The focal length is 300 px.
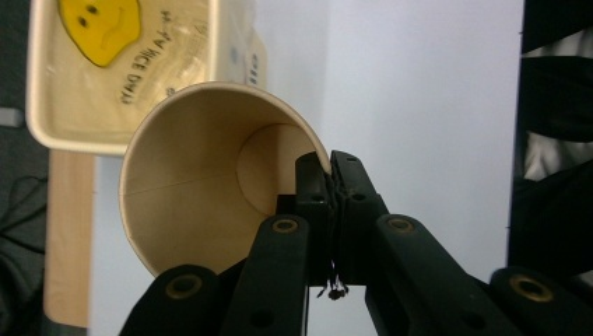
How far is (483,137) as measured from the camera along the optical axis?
1.030 ft

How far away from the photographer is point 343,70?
0.342 metres

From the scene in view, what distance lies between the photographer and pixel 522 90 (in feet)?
1.025

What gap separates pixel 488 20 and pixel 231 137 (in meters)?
0.310

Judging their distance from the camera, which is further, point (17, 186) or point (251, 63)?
point (17, 186)

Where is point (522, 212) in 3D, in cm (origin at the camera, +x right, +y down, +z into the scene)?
(23.7, 4.6, 31.6)

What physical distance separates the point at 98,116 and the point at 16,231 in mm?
1436

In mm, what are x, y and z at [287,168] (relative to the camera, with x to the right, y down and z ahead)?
(-5, 0, 175)

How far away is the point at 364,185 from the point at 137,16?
31.2cm

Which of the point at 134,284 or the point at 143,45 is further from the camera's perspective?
the point at 134,284

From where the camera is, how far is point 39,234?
1260 mm

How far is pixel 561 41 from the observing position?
29.7cm

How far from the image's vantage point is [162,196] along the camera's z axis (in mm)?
125

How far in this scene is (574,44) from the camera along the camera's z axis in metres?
0.292

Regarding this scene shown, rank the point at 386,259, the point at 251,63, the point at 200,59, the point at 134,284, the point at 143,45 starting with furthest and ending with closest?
the point at 134,284 > the point at 200,59 > the point at 143,45 > the point at 251,63 > the point at 386,259

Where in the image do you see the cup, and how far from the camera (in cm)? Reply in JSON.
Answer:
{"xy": [210, 182], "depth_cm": 16.3}

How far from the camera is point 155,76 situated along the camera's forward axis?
351 millimetres

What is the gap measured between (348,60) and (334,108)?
55 millimetres
